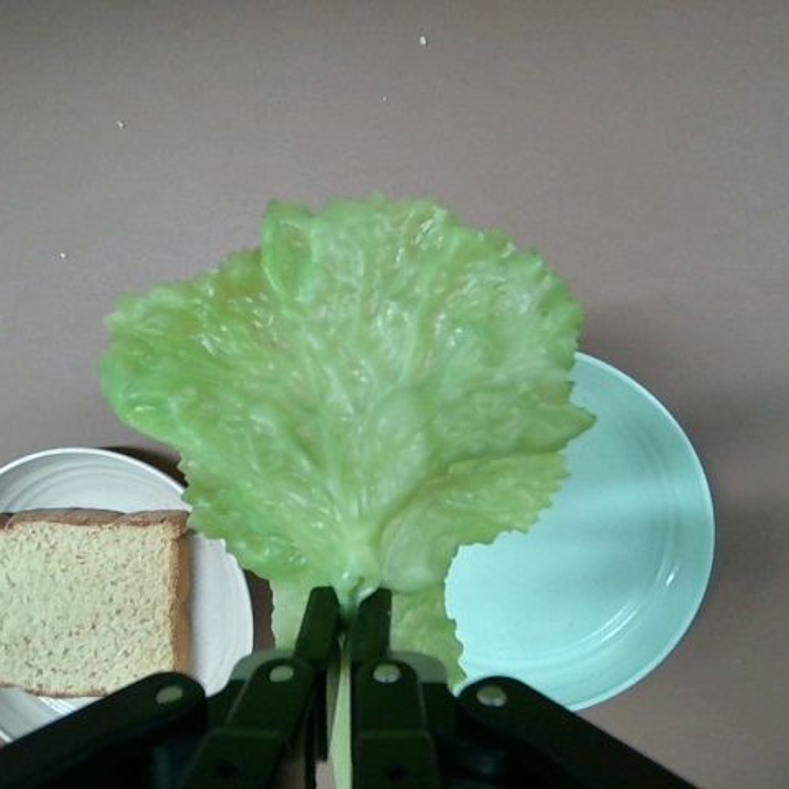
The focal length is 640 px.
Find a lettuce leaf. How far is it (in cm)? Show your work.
Location: (342, 396)
Opposite edges: (218, 540), (573, 298)
Apparent size = √((573 − 218)² + (540 − 298)²) = 430 px
True size ≈ 10.8 cm
Distance from the camera = focal length × true size ÷ apparent size = 640 × 10.8 ÷ 430 = 16.1 cm
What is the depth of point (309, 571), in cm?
16.1
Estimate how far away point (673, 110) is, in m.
0.322
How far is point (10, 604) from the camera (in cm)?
37.2
